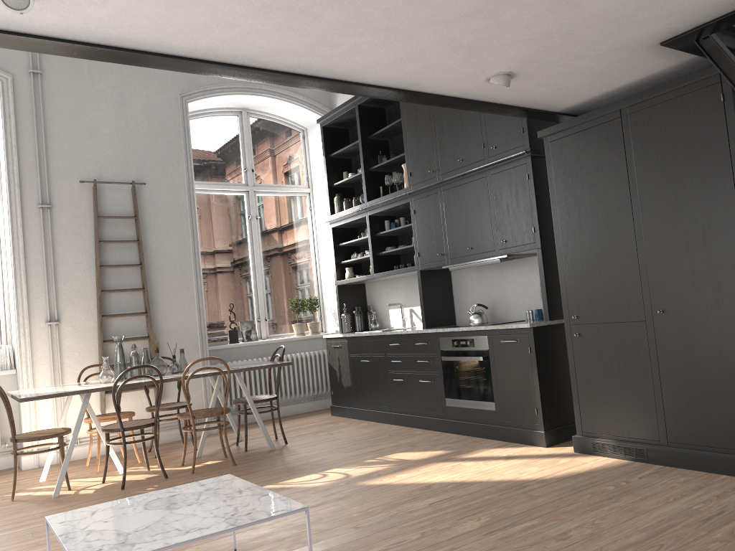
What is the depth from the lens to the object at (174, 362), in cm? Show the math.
Edge pixels: (167, 342), (172, 373)
True size across the line of sight ~ 28.7 cm
Size in pixels = sqrt((172 - 167)**2 + (373 - 342)**2) = 31 px
Focal length ~ 640 px
Depth = focal length * true size / size in pixels = 640 * 28.7 / 31 = 592.5 cm
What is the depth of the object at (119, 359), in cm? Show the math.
Edge pixels: (114, 335), (116, 378)
True size across the line of sight ~ 37.7 cm
Size in pixels = sqrt((116 - 114)**2 + (378 - 335)**2) = 43 px
Depth = focal length * true size / size in pixels = 640 * 37.7 / 43 = 561.1 cm
